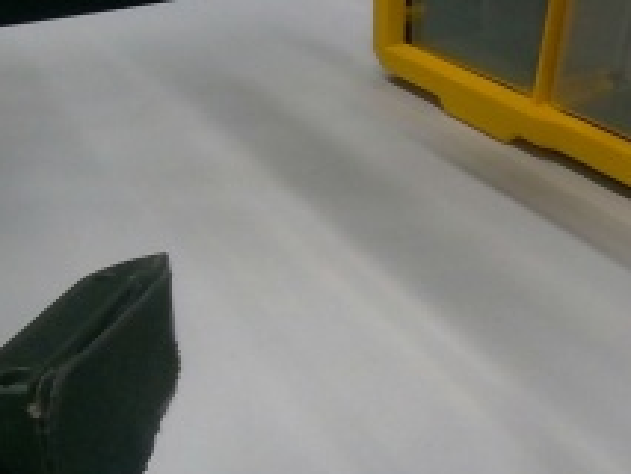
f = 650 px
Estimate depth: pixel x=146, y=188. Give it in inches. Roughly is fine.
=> 13 in
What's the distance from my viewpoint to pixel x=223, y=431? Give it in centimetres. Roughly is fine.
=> 20 cm
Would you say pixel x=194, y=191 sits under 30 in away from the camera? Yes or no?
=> Yes
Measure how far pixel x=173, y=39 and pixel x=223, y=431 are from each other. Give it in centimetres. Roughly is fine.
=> 40 cm
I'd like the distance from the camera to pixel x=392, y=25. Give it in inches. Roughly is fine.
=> 16 in
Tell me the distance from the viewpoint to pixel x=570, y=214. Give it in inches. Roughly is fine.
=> 11 in
